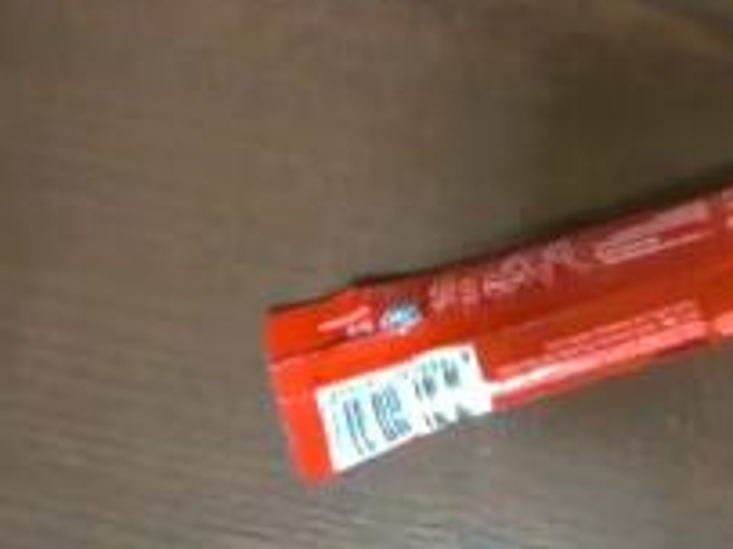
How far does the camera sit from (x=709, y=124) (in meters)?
0.231

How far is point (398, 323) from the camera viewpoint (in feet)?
0.778

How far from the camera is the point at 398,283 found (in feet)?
0.792

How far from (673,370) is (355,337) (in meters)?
0.063

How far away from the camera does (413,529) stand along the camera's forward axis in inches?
9.30

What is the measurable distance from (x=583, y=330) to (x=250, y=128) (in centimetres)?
8.0

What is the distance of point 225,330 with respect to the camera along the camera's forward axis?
24.9cm

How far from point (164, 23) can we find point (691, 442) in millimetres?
138

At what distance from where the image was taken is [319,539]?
24.0 centimetres

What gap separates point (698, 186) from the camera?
0.754 ft

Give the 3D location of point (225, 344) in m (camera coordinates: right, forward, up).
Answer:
(-0.026, 0.249, -0.014)

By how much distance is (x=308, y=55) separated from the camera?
0.252m

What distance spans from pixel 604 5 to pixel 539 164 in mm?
36

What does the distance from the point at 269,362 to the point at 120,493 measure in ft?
0.126

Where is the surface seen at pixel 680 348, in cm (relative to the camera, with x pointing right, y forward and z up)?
(6.0, 22.1, -1.4)

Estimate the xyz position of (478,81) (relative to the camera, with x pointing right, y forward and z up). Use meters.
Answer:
(0.023, 0.243, 0.040)

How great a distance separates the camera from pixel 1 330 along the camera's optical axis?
0.260 m
